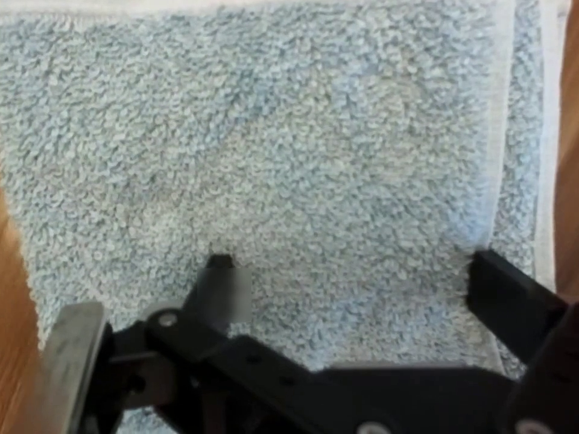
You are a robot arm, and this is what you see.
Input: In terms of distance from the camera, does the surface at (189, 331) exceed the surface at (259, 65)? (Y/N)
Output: N
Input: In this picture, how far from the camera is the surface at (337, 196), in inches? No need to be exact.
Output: 6 in
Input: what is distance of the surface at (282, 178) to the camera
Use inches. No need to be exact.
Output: 6 in
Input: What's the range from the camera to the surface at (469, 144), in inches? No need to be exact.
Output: 6 in
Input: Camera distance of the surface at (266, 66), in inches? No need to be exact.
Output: 6 in
